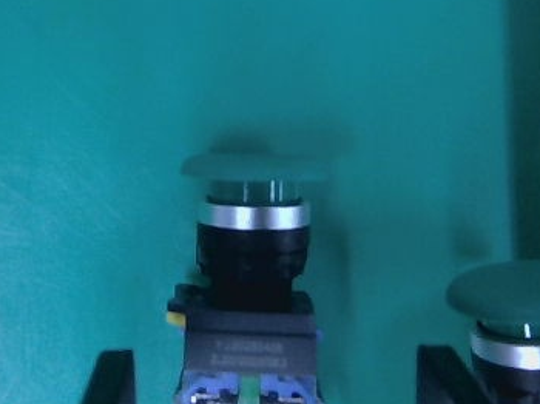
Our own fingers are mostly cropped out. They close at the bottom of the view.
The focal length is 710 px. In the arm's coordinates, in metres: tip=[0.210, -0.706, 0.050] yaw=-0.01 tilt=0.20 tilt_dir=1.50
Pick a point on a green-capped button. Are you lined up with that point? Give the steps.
Green-capped button: pixel (247, 347)
Spot straight below the gripper: (270, 373)
Gap right in the image ≈ -0.006 m
Gap up in the image ≈ 0.006 m
Image right, in the arm's axes = (cos(yaw), sin(yaw)) = (cos(-0.01), sin(-0.01)) = (1.000, -0.010)
Image up, in the arm's axes = (-sin(yaw), cos(yaw)) = (0.010, 1.000)
Move = gap right · image right + gap up · image up = -0.006 · (1.000, -0.010) + 0.006 · (0.010, 1.000) = (-0.006, 0.006) m
Goal = tip + move = (0.210, -0.706) + (-0.006, 0.006) = (0.204, -0.700) m
Length of the move = √((-0.006)² + 0.006²) = 0.008 m
Lined up (within 0.02 m)? 0.008 < 0.02, so yes
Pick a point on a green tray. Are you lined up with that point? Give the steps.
Green tray: pixel (33, 62)
Spot straight below the gripper: (270, 373)
Gap right in the image ≈ -0.066 m
Gap up in the image ≈ 0.082 m
Image right, in the arm's axes = (cos(yaw), sin(yaw)) = (cos(-0.01), sin(-0.01)) = (1.000, -0.010)
Image up, in the arm's axes = (-sin(yaw), cos(yaw)) = (0.010, 1.000)
Move = gap right · image right + gap up · image up = -0.066 · (1.000, -0.010) + 0.082 · (0.010, 1.000) = (-0.065, 0.083) m
Goal = tip + move = (0.210, -0.706) + (-0.065, 0.083) = (0.145, -0.623) m
Length of the move = √((-0.065)² + 0.083²) = 0.105 m
Lined up (within 0.02 m)? 0.105 ≥ 0.02, so no
